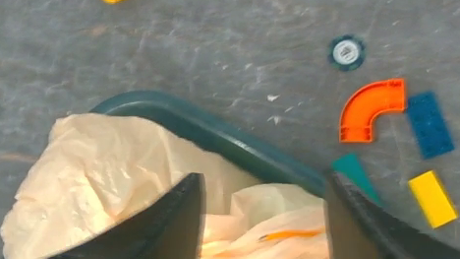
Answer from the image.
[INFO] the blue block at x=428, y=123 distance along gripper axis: 0.19m.
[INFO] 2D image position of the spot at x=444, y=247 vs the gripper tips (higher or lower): Lower.
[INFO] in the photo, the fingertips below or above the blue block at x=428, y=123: Below.
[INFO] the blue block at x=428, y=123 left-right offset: Right 0.16m.
